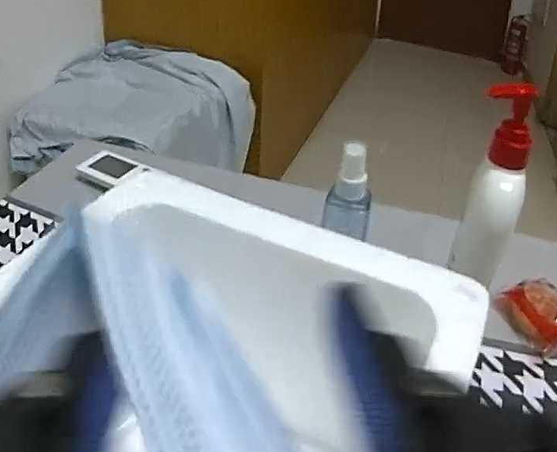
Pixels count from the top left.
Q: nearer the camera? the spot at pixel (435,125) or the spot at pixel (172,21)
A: The spot at pixel (172,21) is closer.
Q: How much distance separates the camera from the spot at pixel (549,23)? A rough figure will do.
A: Around 8 feet.
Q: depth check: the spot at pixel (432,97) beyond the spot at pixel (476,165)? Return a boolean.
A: True
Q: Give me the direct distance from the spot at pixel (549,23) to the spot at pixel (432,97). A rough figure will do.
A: Estimated: 3 feet.
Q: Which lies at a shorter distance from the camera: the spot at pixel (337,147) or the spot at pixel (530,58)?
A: Should be the spot at pixel (337,147).
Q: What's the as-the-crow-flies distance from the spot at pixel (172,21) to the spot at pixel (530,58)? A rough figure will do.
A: I'd say 9 feet.
